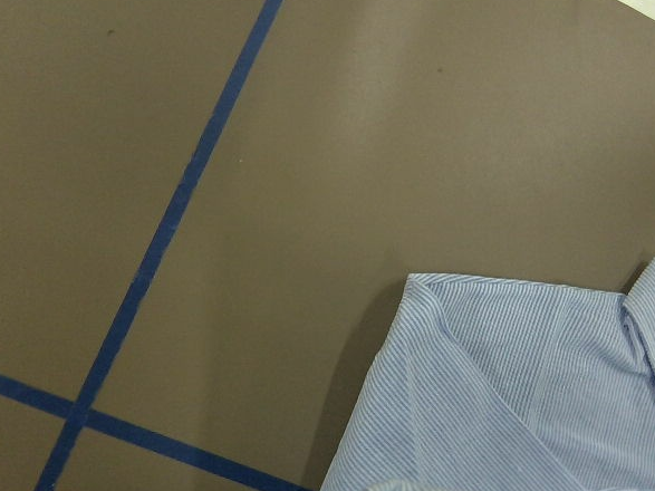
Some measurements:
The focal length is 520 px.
[request] How far off is the surface at (15, 395) from whoever took this picture in centimeters? No need to be exact. Digits only.
[reply] 28
[request] Checking: how far is the surface at (612, 57) from my camera right now in centimeters? No need to be exact. Digits only.
[reply] 38
[request] What is the distance between the camera and the surface at (248, 464) in centimeters? No need to be exact. Digits only.
[reply] 30
[request] Let me know the depth of the surface at (118, 258). Measure in centimeters. No need to be exact. Digits only.
[reply] 30
[request] How far from the camera would you say the surface at (422, 367) is in centimeters? No need to be exact. Digits only.
[reply] 30
[request] How far is the surface at (248, 464) to the surface at (163, 358) in centimeters? No need to be exact. Digits only.
[reply] 8
[request] Along the viewing direction, how far away is the surface at (246, 441) in centimeters? No need to be exact. Digits only.
[reply] 30
